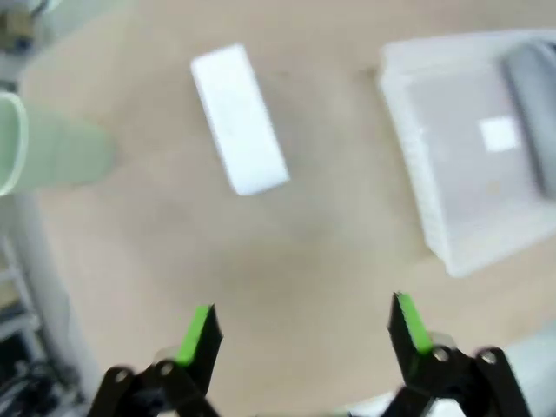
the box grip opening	51 mm
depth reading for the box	262 mm
